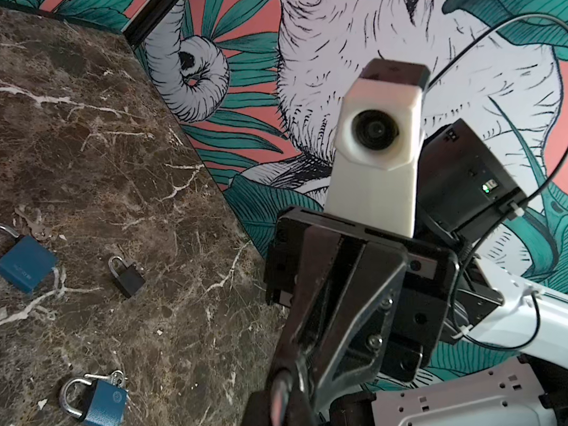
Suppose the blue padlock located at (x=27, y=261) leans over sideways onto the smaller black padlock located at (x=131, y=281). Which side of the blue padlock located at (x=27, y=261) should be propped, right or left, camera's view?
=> right
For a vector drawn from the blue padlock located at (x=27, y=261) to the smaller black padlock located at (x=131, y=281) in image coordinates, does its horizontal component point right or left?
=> right
